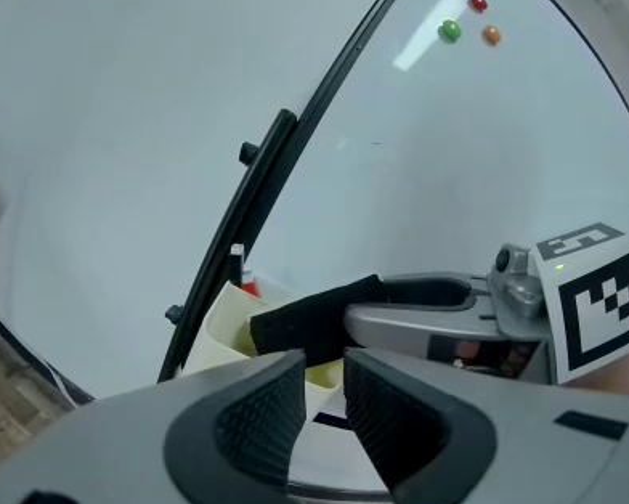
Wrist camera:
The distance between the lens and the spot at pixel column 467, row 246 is 27.6 cm.
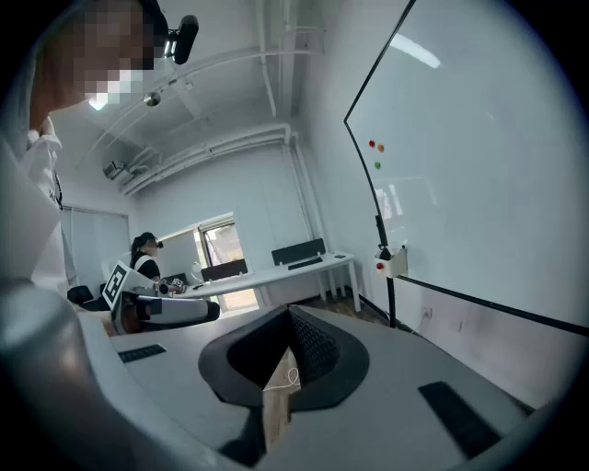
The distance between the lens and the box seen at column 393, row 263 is 50.6 cm.
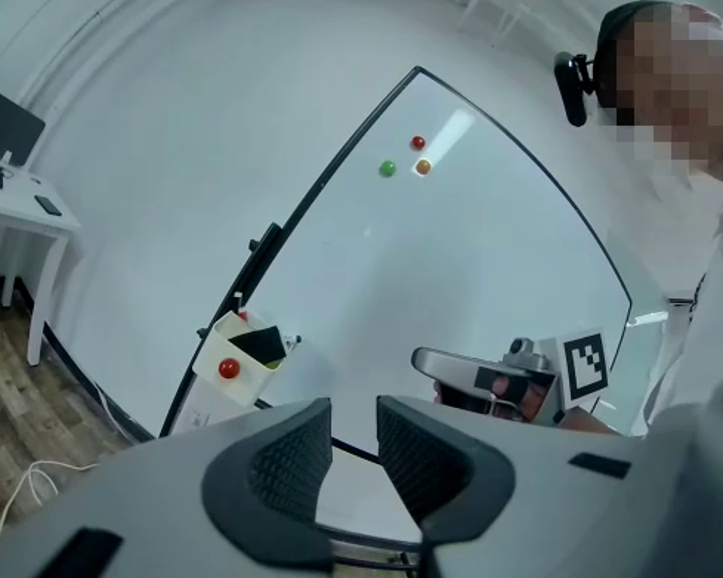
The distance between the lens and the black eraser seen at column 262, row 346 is 31.4 cm.
